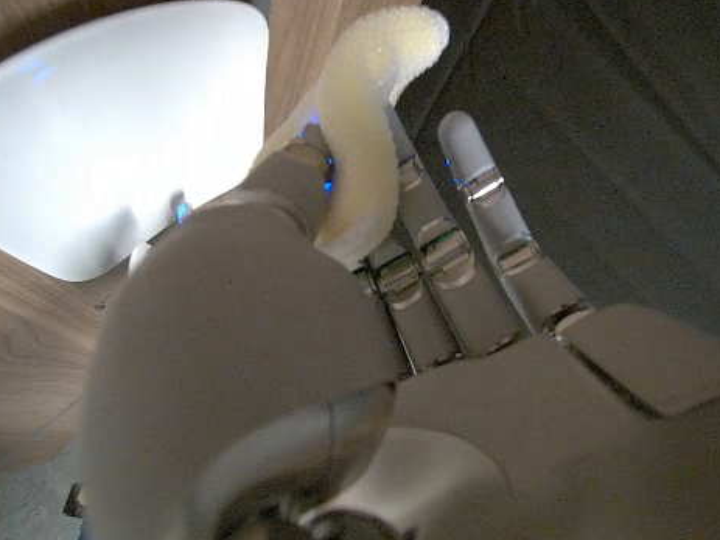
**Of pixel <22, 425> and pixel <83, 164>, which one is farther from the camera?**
pixel <22, 425>

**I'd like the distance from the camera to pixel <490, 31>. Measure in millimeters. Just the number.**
428

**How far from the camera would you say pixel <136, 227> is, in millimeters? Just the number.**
358

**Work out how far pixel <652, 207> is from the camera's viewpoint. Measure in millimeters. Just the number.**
409

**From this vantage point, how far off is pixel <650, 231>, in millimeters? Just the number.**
426

